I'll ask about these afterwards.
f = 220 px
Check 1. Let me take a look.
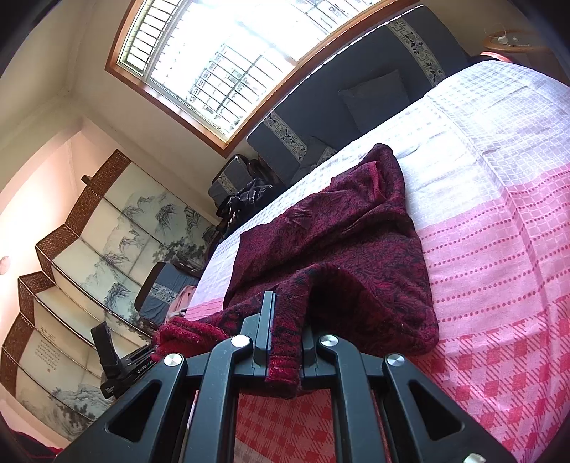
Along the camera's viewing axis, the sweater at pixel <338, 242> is 11.8 in out.
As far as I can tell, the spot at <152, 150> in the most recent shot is 72.5 in from the camera.
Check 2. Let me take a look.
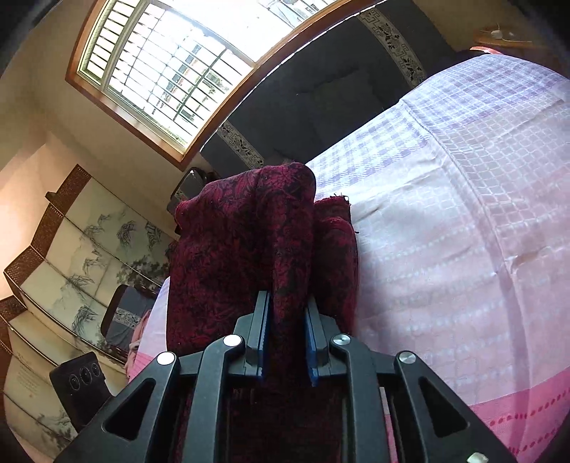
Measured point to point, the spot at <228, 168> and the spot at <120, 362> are 70.4 in apart.
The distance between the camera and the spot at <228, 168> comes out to 50.8 in.
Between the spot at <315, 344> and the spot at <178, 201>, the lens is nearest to the spot at <315, 344>.
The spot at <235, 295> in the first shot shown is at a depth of 18.0 in.
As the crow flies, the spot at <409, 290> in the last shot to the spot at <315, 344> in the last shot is 3.6 in.
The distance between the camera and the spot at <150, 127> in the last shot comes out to 54.7 in.
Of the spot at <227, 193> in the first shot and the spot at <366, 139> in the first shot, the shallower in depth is the spot at <366, 139> in the first shot.
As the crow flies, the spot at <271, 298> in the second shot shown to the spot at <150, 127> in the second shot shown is 76.8 in.
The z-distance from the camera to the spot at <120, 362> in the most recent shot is 49.4 in.
